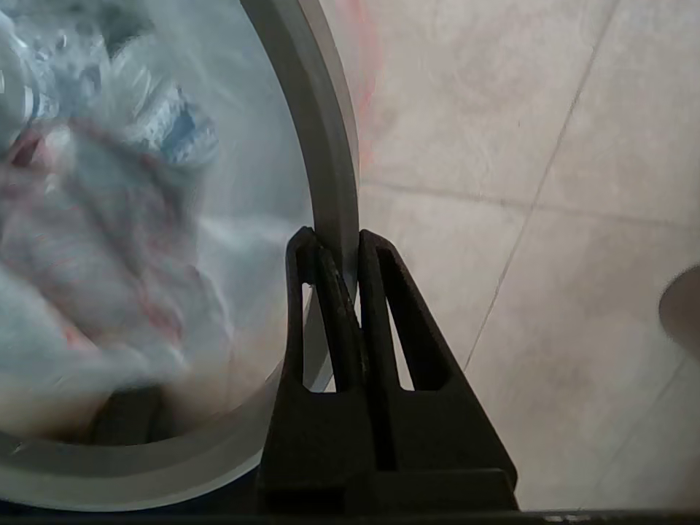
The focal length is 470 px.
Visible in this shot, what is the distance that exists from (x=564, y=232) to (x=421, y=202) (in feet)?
0.567

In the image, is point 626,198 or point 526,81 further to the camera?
point 626,198

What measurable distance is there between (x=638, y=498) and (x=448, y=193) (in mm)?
692

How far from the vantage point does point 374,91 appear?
1.440 feet

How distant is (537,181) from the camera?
0.508 m

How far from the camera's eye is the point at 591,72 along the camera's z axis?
0.453m

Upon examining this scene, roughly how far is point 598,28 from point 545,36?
0.047m

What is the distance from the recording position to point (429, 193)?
0.501 meters

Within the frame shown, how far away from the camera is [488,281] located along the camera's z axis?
567 millimetres

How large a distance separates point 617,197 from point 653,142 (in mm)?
64

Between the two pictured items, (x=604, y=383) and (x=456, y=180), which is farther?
(x=604, y=383)

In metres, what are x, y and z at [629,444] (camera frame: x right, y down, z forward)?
(0.432, 0.282, 0.752)

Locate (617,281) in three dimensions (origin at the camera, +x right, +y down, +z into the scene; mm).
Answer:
(322, 23, 590)

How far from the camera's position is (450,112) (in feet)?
1.502

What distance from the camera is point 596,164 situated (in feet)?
1.656

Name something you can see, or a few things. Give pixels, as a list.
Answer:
- grey hoop (336,146)

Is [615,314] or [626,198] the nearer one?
[626,198]

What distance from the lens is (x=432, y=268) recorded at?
0.549 meters
